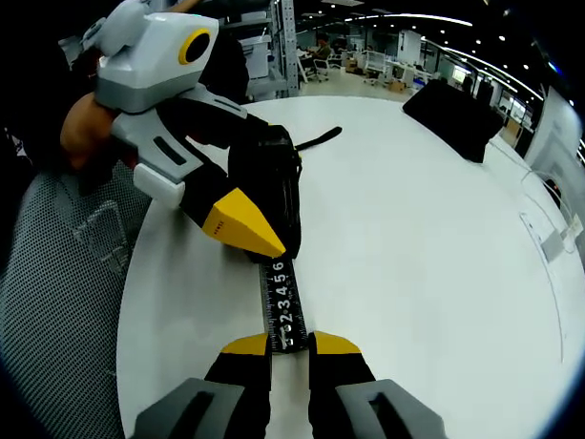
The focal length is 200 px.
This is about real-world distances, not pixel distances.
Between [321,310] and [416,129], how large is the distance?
0.355 metres

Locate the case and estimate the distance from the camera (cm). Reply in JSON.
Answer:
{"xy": [266, 177], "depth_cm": 13.5}

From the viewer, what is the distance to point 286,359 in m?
0.110

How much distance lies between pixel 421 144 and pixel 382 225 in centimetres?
20.0

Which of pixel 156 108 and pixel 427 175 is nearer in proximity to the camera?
pixel 156 108

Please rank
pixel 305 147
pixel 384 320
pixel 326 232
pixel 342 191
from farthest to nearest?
pixel 305 147 > pixel 342 191 > pixel 326 232 > pixel 384 320

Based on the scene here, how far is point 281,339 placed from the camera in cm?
10.0

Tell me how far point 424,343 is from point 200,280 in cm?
18.4

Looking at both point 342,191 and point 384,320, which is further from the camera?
point 342,191

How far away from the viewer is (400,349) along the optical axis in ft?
0.346

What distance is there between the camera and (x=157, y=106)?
11.1 centimetres

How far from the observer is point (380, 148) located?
25.0 centimetres

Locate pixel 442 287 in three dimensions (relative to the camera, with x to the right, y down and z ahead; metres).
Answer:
(0.127, 0.055, 0.129)

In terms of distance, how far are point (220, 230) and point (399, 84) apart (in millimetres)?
4283

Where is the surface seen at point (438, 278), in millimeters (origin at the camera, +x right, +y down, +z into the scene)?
(125, 48, 134)

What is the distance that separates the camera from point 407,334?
0.111 meters

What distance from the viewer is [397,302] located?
12.8 centimetres

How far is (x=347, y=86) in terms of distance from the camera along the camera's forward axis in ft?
9.426
